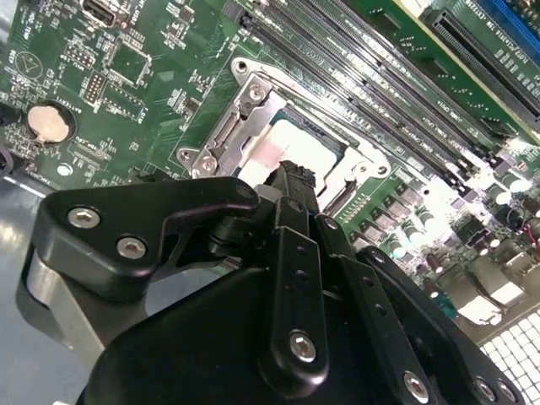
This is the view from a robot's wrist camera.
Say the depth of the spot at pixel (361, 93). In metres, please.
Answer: about 0.165 m
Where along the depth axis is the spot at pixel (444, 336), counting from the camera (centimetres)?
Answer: about 9.0 cm
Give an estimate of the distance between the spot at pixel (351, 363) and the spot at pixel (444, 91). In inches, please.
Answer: about 5.7 in
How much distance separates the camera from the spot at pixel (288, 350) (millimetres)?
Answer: about 60 mm
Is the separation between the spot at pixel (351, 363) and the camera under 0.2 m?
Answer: yes
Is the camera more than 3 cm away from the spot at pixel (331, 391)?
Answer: yes
